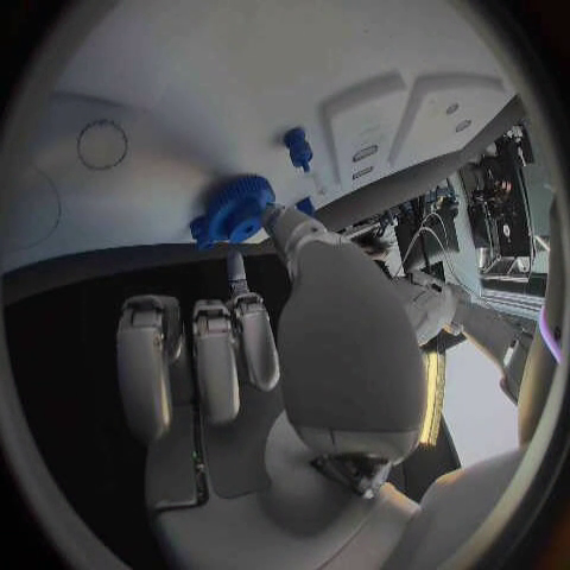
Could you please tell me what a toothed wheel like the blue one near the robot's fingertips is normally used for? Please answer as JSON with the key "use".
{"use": "meshing with other toothed parts to transmit rotation"}
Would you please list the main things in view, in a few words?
Robot hand, blue gear, small blue part, pale panel, cables and equipment.
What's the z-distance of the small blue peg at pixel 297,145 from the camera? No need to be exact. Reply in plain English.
The small blue peg at pixel 297,145 sits 0.08 meters from the camera.
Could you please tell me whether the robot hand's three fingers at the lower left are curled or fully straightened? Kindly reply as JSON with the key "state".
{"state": "curled"}
